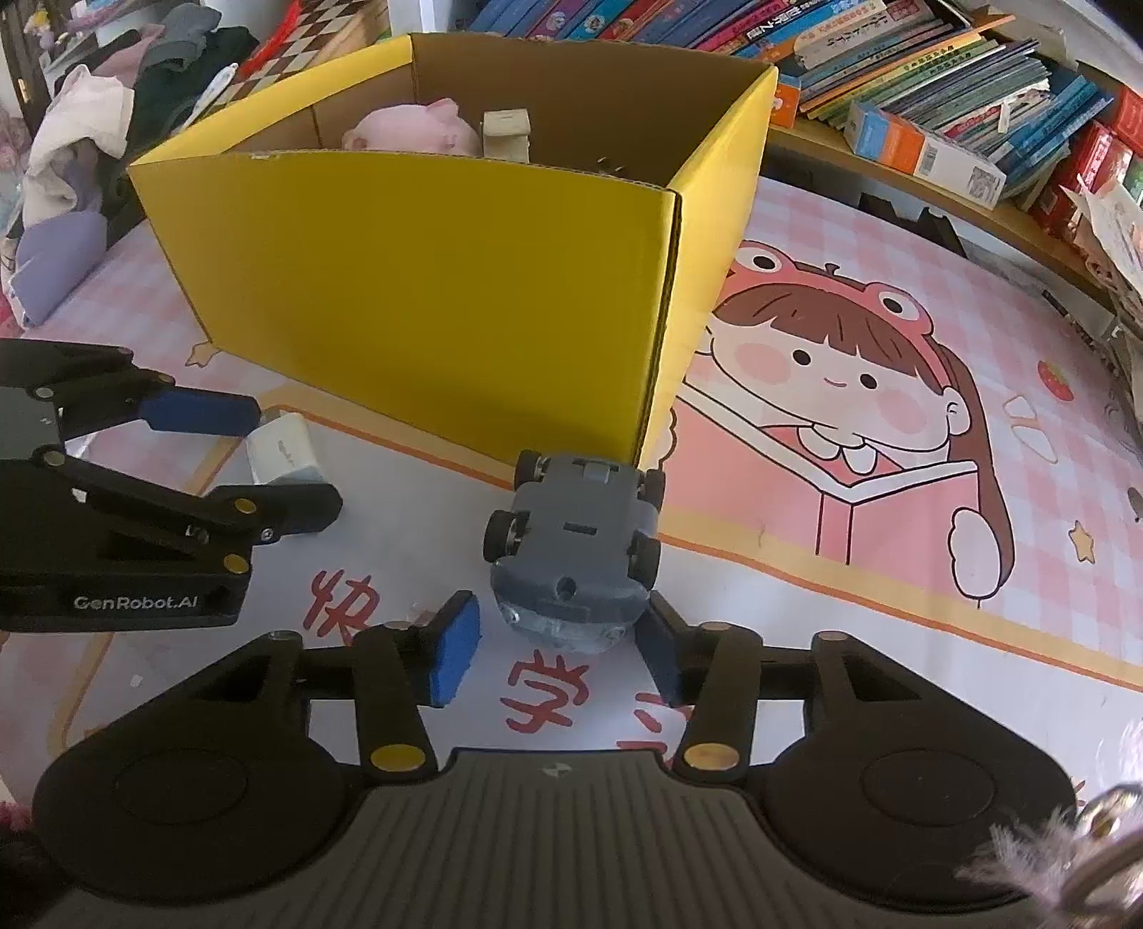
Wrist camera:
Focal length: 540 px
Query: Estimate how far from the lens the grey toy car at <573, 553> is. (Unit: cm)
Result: It's 11.6cm away.
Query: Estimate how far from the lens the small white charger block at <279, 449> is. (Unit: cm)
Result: It's 17.2cm away.
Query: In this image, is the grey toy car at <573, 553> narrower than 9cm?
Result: Yes
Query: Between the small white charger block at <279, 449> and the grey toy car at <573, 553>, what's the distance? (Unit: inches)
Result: Roughly 4.7in in a straight line.
